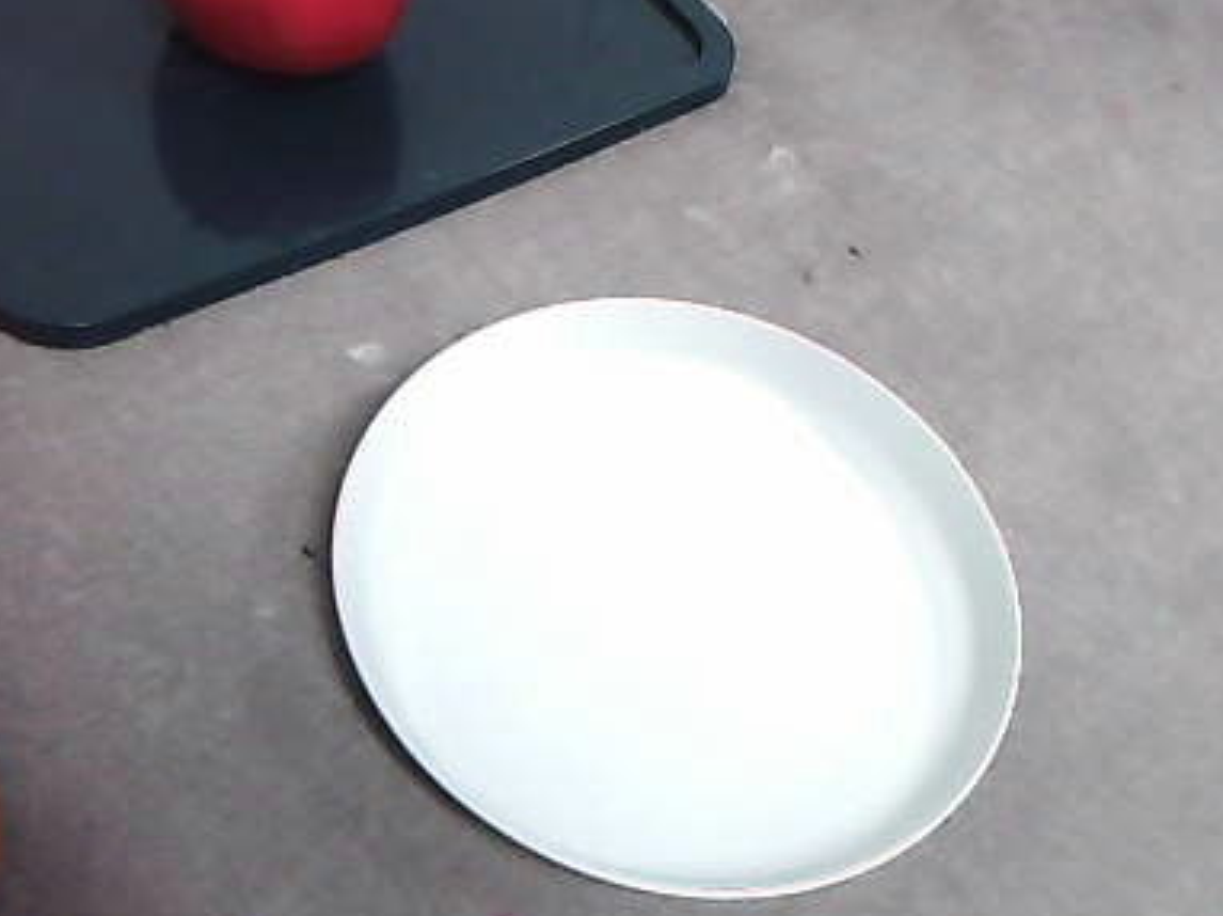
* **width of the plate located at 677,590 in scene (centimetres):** 18.7
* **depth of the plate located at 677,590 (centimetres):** 40.4
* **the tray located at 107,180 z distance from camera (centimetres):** 41.3
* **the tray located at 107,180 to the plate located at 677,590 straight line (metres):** 0.199
